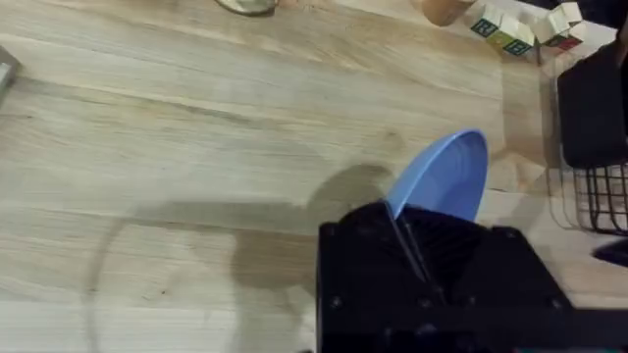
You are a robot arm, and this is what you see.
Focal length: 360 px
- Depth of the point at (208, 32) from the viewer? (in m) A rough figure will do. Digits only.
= 0.45
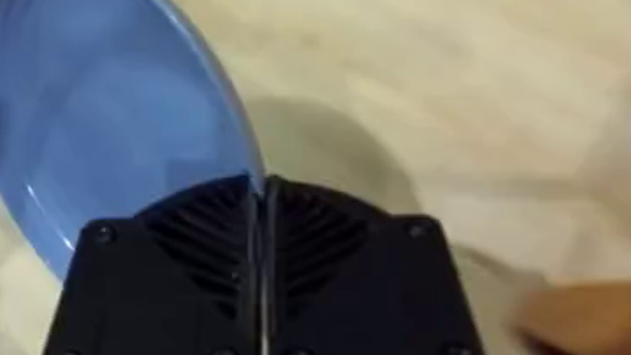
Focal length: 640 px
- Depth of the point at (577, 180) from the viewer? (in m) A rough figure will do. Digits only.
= 0.37
